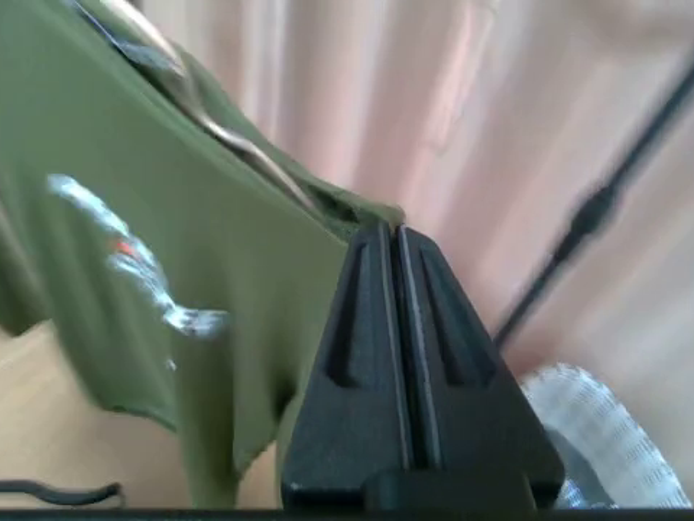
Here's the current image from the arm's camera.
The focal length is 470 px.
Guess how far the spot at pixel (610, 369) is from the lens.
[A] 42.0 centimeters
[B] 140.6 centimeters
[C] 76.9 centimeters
C
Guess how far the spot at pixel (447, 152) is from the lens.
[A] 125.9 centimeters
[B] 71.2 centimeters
B
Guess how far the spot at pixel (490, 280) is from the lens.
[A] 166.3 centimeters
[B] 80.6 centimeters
B
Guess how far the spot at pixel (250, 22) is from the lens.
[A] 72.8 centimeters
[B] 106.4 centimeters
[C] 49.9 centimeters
A
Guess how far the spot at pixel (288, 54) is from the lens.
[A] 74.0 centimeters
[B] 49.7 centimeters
A
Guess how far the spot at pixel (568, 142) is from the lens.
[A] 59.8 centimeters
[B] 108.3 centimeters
A
